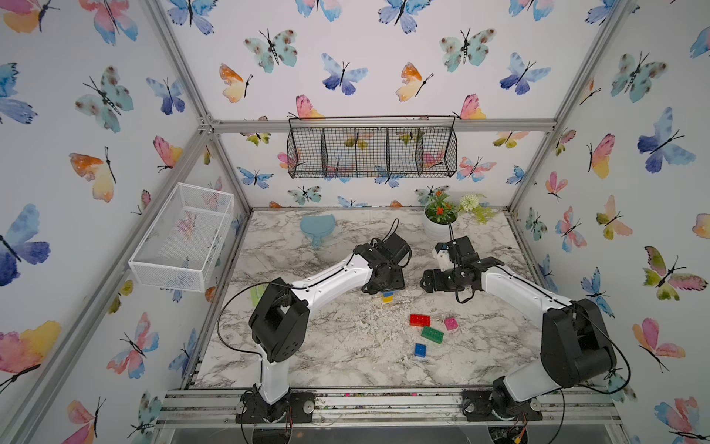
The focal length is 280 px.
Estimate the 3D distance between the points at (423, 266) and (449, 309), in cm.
18.2
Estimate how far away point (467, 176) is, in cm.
114.8
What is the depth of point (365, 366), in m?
0.826
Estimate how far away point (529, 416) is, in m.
0.736
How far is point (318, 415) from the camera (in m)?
0.745
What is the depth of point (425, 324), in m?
0.891
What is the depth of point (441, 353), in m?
0.848
